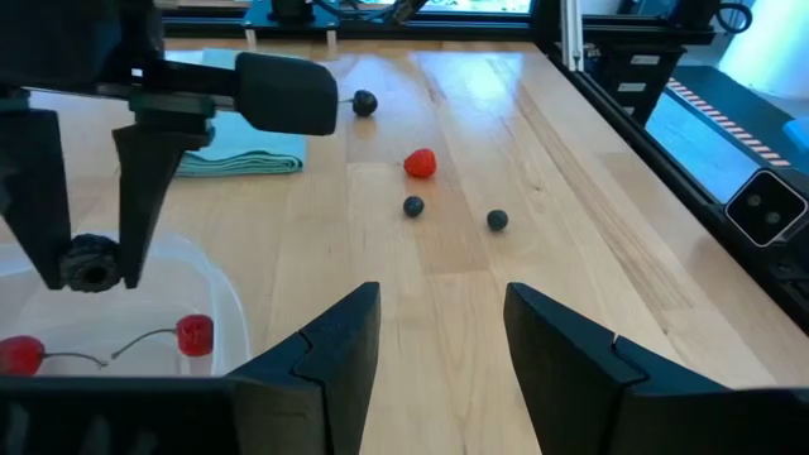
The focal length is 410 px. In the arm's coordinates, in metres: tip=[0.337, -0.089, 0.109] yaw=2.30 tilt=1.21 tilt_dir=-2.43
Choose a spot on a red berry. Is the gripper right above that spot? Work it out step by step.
Red berry: at (420, 162)
Spot straight below the gripper: below the picture
Offset right in the picture ≈ 0.003 m
Offset up in the picture ≈ 0.221 m
Picture right, in the arm's axes = (cos(yaw), sin(yaw)) = (cos(2.30), sin(2.30)) = (-0.666, 0.746)
Picture up, in the arm's axes = (-sin(yaw), cos(yaw)) = (-0.746, -0.666)
Move = offset right × picture right + offset up × picture up = 0.003 × (-0.666, 0.746) + 0.221 × (-0.746, -0.666) = (-0.167, -0.145) m
New position = tip + move = (0.337, -0.089) + (-0.167, -0.145) = (0.170, -0.234) m
Length of the move = √((-0.167)² + (-0.145)²) = 0.221 m
Lined up (within 0.02 m)? 0.221 ≥ 0.02, so no
